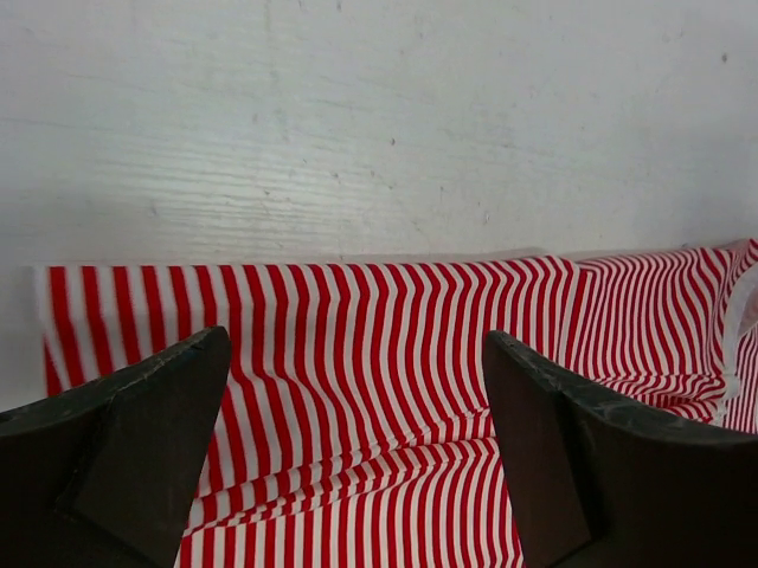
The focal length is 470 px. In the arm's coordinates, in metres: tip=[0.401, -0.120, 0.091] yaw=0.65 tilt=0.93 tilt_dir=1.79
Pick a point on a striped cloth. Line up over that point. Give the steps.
Striped cloth: at (353, 456)
Going straight down, the gripper lands at: (295, 320)
Error right in the image ≈ 0.027 m
Error up in the image ≈ -0.066 m
Image right, in the arm's axes = (cos(yaw), sin(yaw)) = (cos(0.65), sin(0.65)) = (0.796, 0.605)
Image up, in the arm's axes = (-sin(yaw), cos(yaw)) = (-0.605, 0.796)
Move = error right · image right + error up · image up = 0.027 · (0.796, 0.605) + (-0.066) · (-0.605, 0.796) = (0.061, -0.036) m
Target = tip + move = (0.401, -0.120) + (0.061, -0.036) = (0.462, -0.156) m
Length of the move = √(0.061² + (-0.036)²) = 0.071 m
Lined up before moving (within 0.02 m)? 0.071 ≥ 0.02, so no
